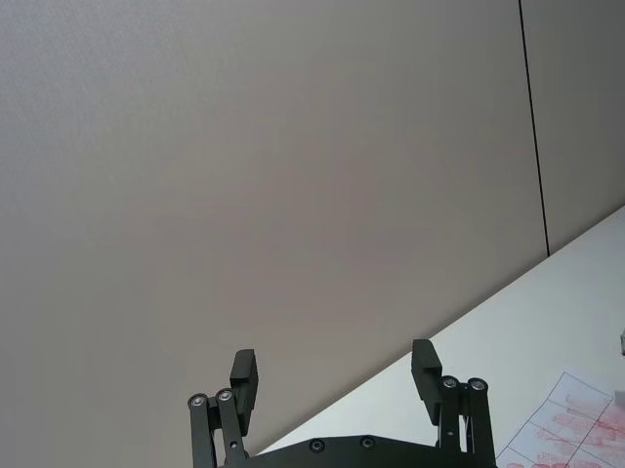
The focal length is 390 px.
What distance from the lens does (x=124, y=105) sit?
0.274 metres

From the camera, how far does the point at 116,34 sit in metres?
0.266

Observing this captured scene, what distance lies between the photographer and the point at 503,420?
31.8 cm

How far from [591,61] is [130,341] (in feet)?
2.235

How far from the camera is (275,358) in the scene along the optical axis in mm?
355

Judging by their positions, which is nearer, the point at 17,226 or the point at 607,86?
the point at 17,226

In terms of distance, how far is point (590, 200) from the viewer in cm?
59.3

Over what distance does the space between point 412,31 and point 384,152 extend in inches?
5.02

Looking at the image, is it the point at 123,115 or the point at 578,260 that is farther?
the point at 578,260

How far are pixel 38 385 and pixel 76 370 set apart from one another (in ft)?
0.079

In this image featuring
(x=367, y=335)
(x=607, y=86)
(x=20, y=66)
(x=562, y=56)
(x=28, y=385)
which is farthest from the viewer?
(x=607, y=86)

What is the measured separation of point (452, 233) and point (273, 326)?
0.237 m

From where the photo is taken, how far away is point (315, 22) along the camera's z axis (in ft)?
1.107

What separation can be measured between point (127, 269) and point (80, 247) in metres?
0.035

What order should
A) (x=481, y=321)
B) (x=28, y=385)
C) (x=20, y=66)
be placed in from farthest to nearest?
1. (x=481, y=321)
2. (x=28, y=385)
3. (x=20, y=66)

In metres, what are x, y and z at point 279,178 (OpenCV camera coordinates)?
(-0.030, -0.043, 0.338)

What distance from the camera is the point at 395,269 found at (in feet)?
1.358

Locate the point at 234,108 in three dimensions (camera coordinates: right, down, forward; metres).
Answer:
(-0.064, -0.097, 0.312)

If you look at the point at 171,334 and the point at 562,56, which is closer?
the point at 171,334

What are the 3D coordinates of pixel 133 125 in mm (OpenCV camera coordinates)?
(-132, -75, 278)

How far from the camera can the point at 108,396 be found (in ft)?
0.954

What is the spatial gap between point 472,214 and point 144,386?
390 millimetres

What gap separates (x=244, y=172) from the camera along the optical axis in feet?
1.057
